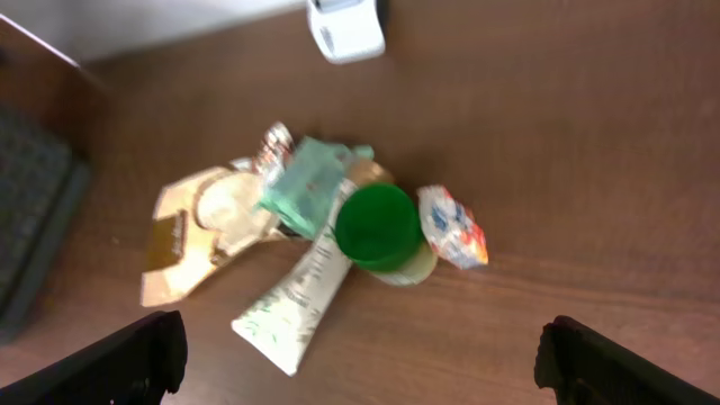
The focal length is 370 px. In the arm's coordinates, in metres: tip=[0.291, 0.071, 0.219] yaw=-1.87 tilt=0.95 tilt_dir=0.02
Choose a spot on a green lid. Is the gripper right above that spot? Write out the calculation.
Green lid: at (378, 232)
Spot straight below the gripper: (475, 365)
Gap right in the picture ≈ -0.049 m
Gap up in the picture ≈ 0.090 m
Picture right, in the arm's axes = (cos(yaw), sin(yaw)) = (cos(-1.87), sin(-1.87)) = (-0.295, -0.956)
Picture up, in the arm's axes = (-sin(yaw), cos(yaw)) = (0.956, -0.295)
Move = gap right * picture right + gap up * picture up = -0.049 * (-0.295, -0.956) + 0.090 * (0.956, -0.295) = (0.100, 0.020) m
New position = tip + move = (0.291, 0.071) + (0.100, 0.020) = (0.391, 0.091) m
Length of the move = sqrt(0.100^2 + 0.020^2) = 0.102 m
Lined up (within 0.02 m)? 0.102 >= 0.02, so no
